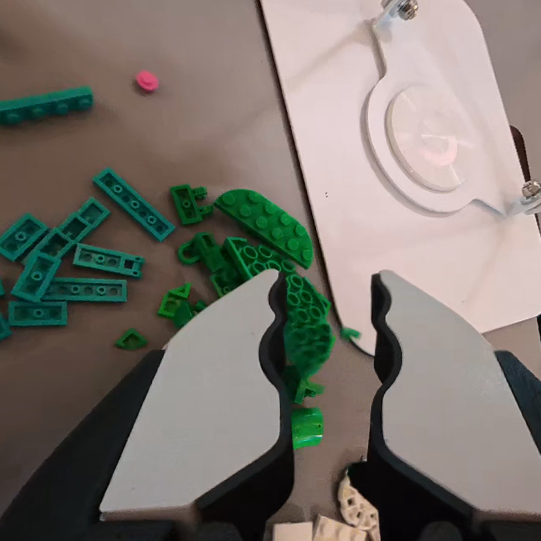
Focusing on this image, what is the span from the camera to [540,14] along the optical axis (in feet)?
1.10

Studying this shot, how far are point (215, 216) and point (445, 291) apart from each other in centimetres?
12.8

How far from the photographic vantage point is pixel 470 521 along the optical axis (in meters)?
0.06

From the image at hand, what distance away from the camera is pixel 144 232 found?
0.18m

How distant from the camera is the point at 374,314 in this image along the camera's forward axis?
123 millimetres

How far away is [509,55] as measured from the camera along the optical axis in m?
0.30

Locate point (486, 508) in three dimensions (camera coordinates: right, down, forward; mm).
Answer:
(32, 35, 57)

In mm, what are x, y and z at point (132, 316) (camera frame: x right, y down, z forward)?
(-49, 18, 168)

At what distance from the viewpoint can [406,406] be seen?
7.6cm

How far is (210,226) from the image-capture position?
188 mm

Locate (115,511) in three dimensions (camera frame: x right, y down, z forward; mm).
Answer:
(-22, 36, 65)

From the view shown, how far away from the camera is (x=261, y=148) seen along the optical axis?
207mm

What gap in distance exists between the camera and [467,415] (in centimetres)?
7.2
